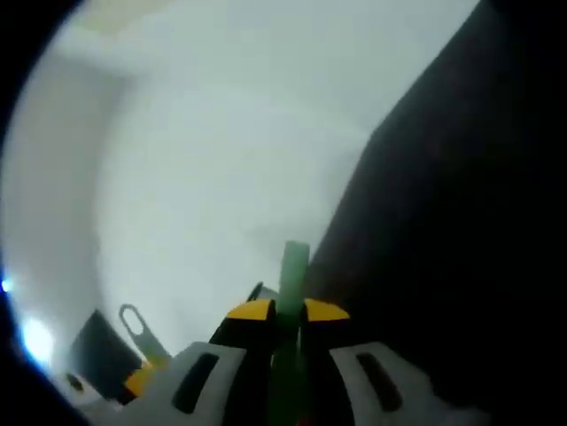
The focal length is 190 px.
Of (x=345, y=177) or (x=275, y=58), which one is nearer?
(x=275, y=58)

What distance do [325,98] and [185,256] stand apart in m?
0.853

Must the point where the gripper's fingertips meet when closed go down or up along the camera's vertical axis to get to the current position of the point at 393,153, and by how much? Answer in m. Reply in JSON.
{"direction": "up", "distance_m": 0.144}

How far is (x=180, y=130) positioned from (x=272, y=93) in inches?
17.38

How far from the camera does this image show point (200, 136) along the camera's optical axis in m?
0.673

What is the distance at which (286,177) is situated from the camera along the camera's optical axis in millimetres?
645

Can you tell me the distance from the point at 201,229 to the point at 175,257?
23.4cm

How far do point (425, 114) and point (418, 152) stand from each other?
0.054 metres

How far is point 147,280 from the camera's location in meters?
0.844

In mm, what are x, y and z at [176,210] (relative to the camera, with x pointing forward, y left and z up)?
(737, 484, 14)

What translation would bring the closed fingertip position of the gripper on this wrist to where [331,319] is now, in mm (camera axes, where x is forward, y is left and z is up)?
(-46, -12, 2)

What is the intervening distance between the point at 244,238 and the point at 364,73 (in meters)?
0.665

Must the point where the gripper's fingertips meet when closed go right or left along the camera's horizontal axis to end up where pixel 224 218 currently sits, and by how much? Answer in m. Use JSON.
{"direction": "left", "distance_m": 0.248}

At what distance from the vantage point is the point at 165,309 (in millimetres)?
851

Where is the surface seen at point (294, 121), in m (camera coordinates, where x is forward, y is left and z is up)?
(0.609, -0.033, 0.330)

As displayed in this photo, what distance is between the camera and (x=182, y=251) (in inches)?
29.98

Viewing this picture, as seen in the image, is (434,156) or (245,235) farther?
(245,235)

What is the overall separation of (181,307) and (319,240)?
32.69 inches

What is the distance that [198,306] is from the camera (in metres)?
0.800

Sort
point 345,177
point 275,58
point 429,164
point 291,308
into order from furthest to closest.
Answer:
point 345,177 > point 275,58 > point 429,164 > point 291,308

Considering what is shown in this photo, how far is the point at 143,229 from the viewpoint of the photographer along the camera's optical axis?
795 mm

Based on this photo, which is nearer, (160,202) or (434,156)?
(434,156)

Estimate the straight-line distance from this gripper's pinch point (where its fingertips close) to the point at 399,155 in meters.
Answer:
0.210

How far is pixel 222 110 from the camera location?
2.108 feet

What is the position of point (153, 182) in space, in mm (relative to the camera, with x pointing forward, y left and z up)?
(742, 642, 154)

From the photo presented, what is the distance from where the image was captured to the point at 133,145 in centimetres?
74.2

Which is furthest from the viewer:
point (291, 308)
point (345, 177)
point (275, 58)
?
point (345, 177)
